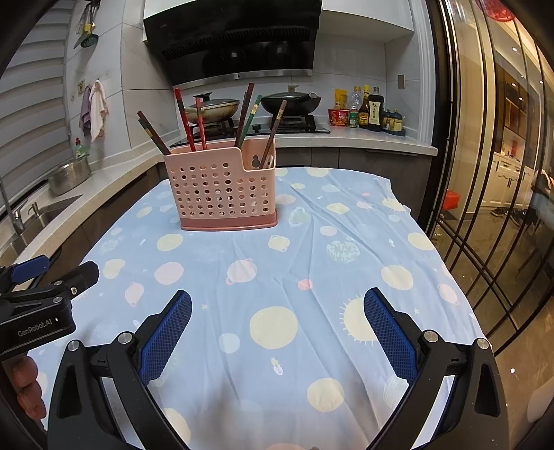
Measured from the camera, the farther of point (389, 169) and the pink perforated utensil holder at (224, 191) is point (389, 169).
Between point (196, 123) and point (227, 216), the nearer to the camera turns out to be point (227, 216).
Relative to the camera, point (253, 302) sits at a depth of 24 centimeters.
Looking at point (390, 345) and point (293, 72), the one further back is point (293, 72).
